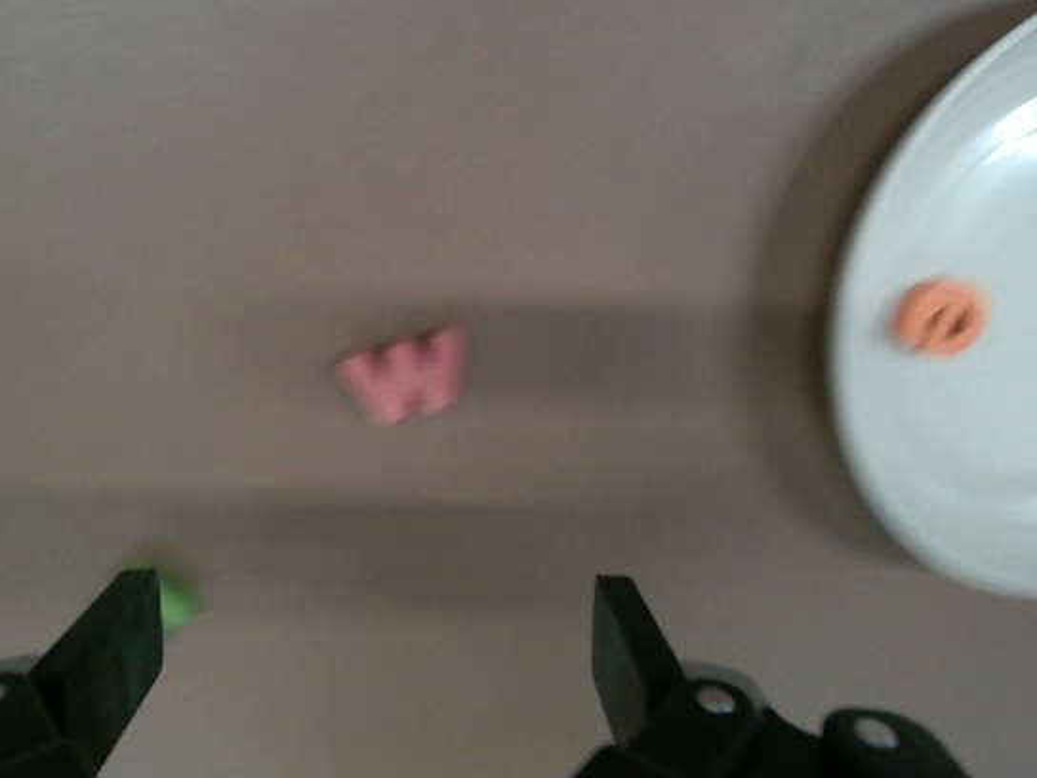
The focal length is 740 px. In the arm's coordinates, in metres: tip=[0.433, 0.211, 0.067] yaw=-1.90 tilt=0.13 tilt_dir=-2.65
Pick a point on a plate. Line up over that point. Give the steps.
Plate: pixel (936, 429)
Spot straight below the gripper: (373, 462)
Error right in the picture ~ 0.190 m
Error up in the picture ~ 0.005 m
Picture right, in the arm's axes = (cos(yaw), sin(yaw)) = (cos(-1.90), sin(-1.90)) = (-0.323, -0.946)
Picture up, in the arm's axes = (-sin(yaw), cos(yaw)) = (0.946, -0.323)
Move = error right * picture right + error up * picture up = 0.190 * (-0.323, -0.946) + 0.005 * (0.946, -0.323) = (-0.057, -0.181) m
Target = tip + move = (0.433, 0.211) + (-0.057, -0.181) = (0.376, 0.030) m
Length of the move = sqrt((-0.057)**2 + (-0.181)**2) = 0.190 m
Lined up before the move (within 0.02 m)? 0.190 >= 0.02, so no
